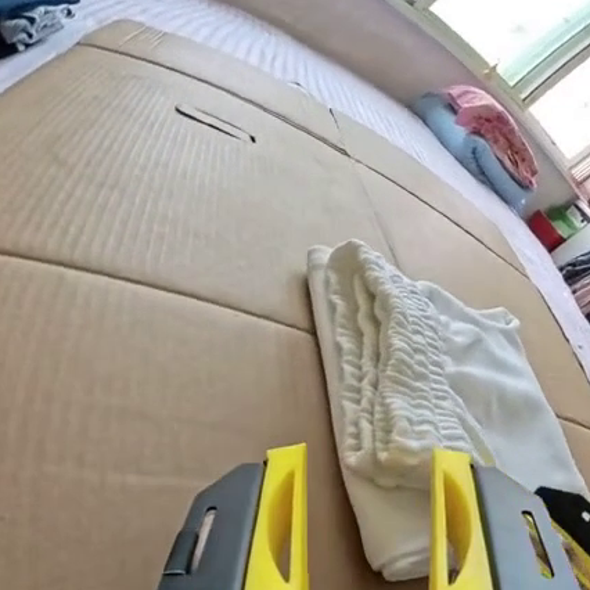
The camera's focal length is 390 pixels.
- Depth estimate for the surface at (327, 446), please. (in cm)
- approx. 31.5 cm
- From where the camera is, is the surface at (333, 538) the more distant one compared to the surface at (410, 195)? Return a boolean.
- false
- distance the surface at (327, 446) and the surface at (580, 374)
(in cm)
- approx. 108.7 cm
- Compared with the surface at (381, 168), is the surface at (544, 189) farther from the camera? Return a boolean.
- true
